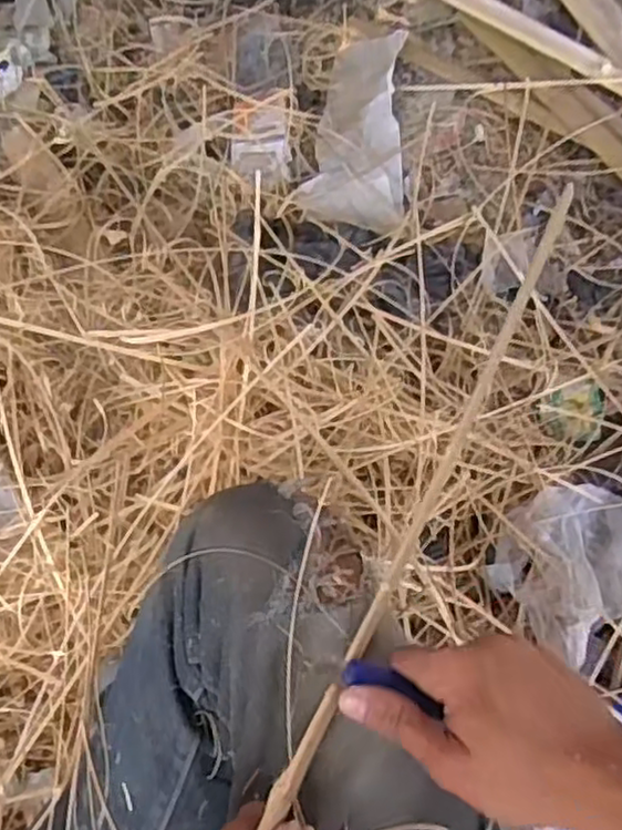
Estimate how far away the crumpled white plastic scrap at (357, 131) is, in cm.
88.6
